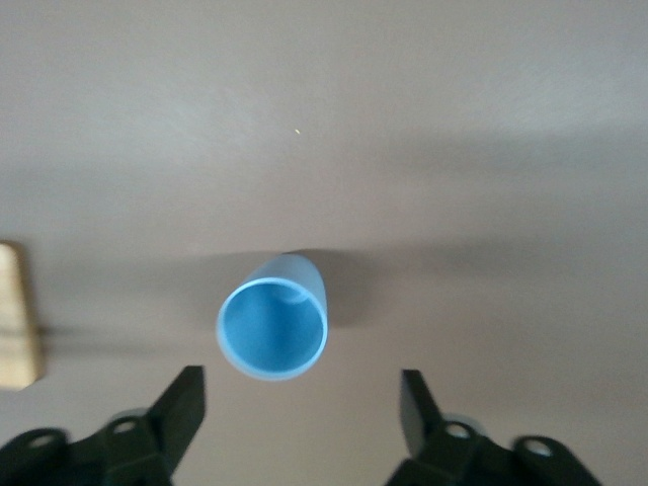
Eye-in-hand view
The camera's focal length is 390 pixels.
Straight-line range from the fingertips to the cup: 194 millimeters.
